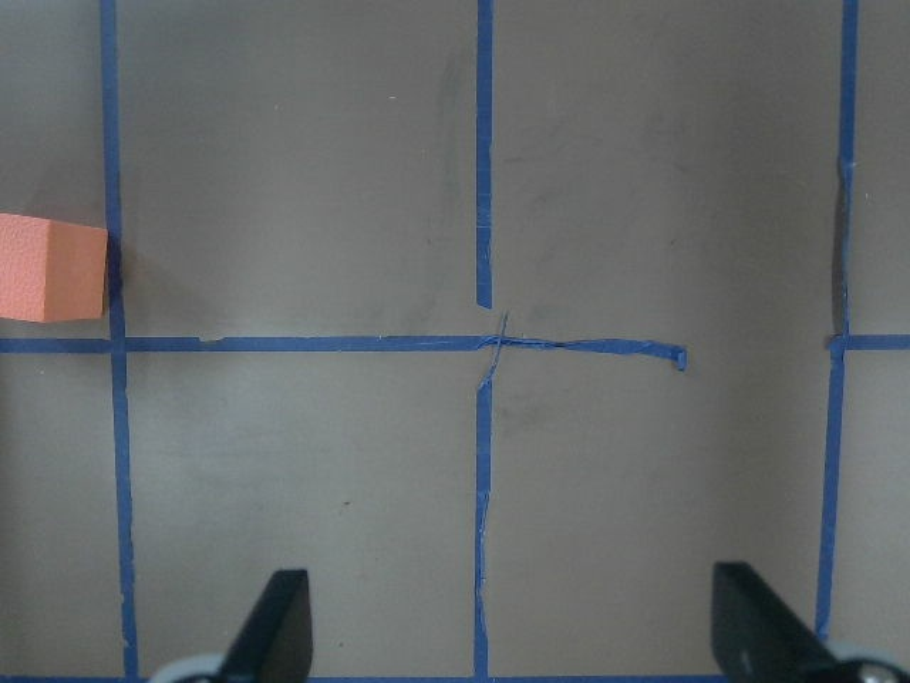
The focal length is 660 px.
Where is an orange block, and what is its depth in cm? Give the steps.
Position in the image: (51, 259)
Endpoints: (48, 320), (54, 221)
Size in pixels = √((54 − 48)² + (320 − 221)²) = 99 px
Actual size ≈ 5.6 cm
Depth = focal length × actual size ÷ size in pixels = 660 × 5.6 ÷ 99 = 37.3 cm
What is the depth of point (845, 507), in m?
0.448
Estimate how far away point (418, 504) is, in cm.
44.6
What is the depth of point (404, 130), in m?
0.421
